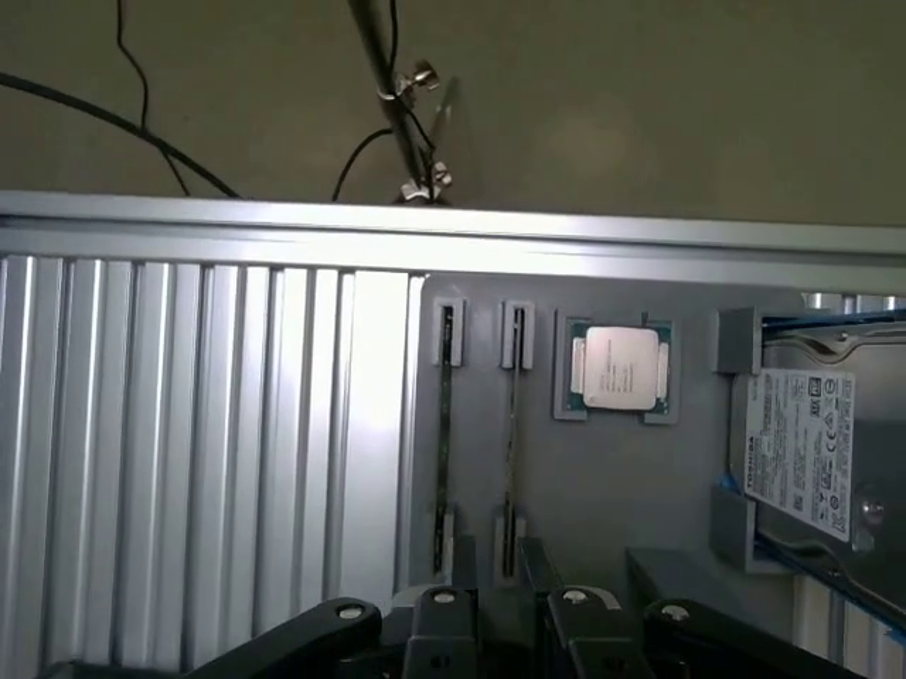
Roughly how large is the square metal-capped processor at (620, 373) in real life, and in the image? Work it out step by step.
Real size ≈ 4.2 cm
Endpoints: (619, 410), (623, 328)
Apparent size = √((623 − 619)² + (410 − 328)²) = 82 px
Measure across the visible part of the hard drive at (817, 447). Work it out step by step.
Real size ≈ 10.2 cm
Endpoints: (817, 320), (817, 576)
Apparent size = 576 − 320 = 256 px
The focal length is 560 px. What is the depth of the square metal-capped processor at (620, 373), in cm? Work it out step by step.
Distance = focal length × real size ÷ apparent size = 560 × 4.2 ÷ 82 = 28.7 cm
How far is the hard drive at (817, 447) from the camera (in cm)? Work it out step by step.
Distance = focal length × real size ÷ apparent size = 560 × 10.2 ÷ 256 = 22.3 cm
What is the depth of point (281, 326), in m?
0.312
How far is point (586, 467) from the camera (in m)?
0.296
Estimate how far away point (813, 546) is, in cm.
21.6
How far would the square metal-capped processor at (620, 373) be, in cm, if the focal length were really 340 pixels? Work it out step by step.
Distance = focal length × real size ÷ apparent size = 340 × 4.2 ÷ 82 = 17.4 cm
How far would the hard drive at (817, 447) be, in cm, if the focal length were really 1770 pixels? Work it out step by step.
Distance = focal length × real size ÷ apparent size = 1770 × 10.2 ÷ 256 = 70.5 cm
